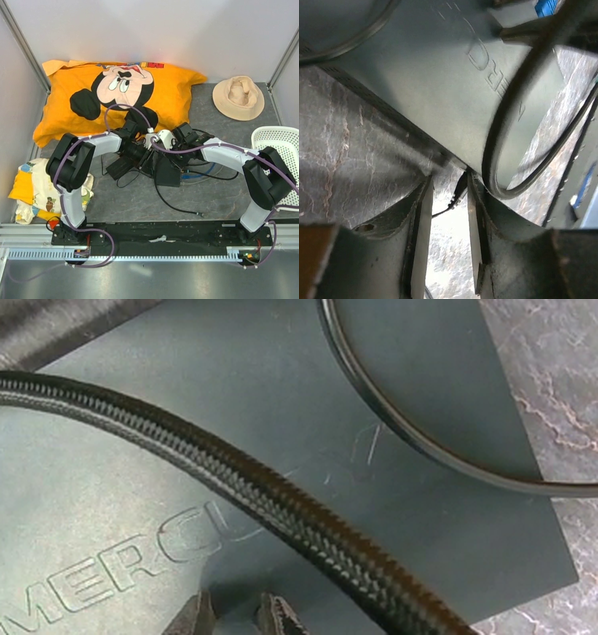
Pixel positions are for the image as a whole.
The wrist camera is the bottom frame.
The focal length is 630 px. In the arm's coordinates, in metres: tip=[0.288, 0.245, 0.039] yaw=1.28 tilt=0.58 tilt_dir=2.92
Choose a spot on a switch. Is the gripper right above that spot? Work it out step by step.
Switch: pixel (136, 509)
Going straight down, the gripper lands at: (236, 604)
Offset right in the picture: about -0.023 m
Offset up in the picture: about 0.024 m
Picture right, in the arm's axes = (cos(yaw), sin(yaw)) = (cos(1.28), sin(1.28)) = (0.287, 0.958)
Picture up, in the arm's axes = (-sin(yaw), cos(yaw)) = (-0.958, 0.287)
Move = offset right * picture right + offset up * picture up = -0.023 * (0.287, 0.958) + 0.024 * (-0.958, 0.287) = (-0.030, -0.015) m
Goal = tip + move = (0.288, 0.245) + (-0.030, -0.015) = (0.258, 0.230) m
Distance to move = sqrt((-0.030)^2 + (-0.015)^2) = 0.034 m
Lined up (within 0.02 m)? 0.034 >= 0.02, so no
